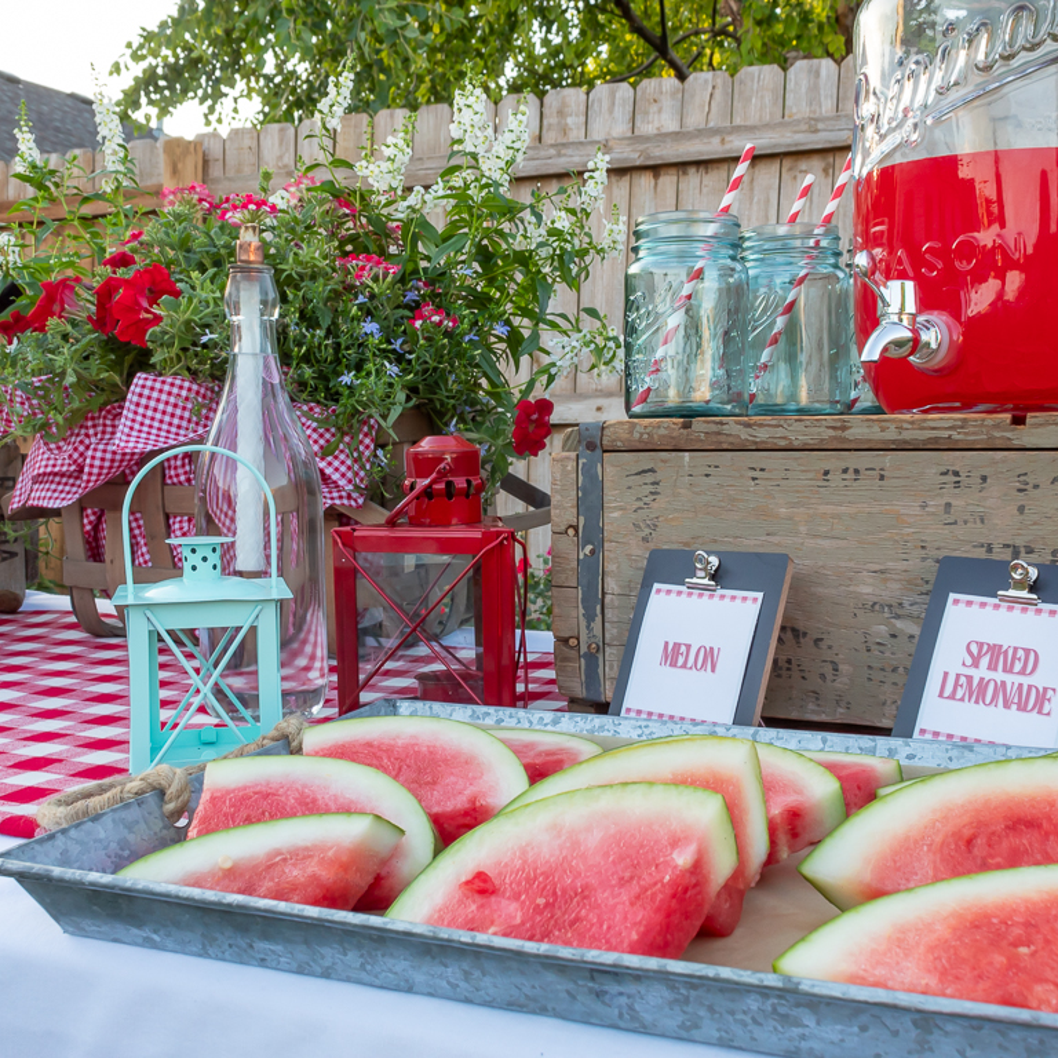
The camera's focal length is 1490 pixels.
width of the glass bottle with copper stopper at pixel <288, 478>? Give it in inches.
roughly 3.3 inches

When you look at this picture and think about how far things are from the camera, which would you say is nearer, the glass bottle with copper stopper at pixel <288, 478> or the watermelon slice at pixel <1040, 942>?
the watermelon slice

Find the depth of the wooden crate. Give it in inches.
roughly 37.9 inches

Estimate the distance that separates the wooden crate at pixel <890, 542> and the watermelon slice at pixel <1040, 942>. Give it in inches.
roughly 15.6 inches

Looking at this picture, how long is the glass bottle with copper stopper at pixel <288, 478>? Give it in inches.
roughly 13.4 inches

